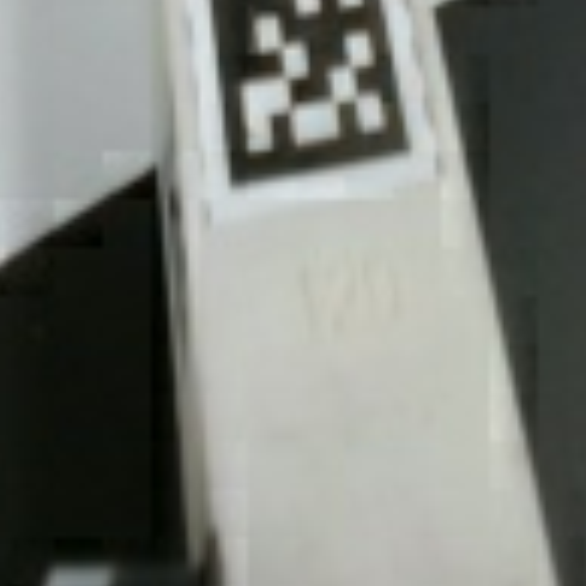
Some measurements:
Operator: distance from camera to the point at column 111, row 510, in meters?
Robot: It's 0.118 meters away.
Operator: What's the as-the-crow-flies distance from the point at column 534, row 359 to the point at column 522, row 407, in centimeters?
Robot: roughly 0.5 centimeters
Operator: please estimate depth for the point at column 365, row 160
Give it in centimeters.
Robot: Roughly 9.3 centimeters from the viewpoint.
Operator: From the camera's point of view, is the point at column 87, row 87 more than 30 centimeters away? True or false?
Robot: false
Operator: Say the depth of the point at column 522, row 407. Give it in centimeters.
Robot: Roughly 12.7 centimeters.
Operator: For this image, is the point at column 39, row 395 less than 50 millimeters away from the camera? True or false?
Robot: false
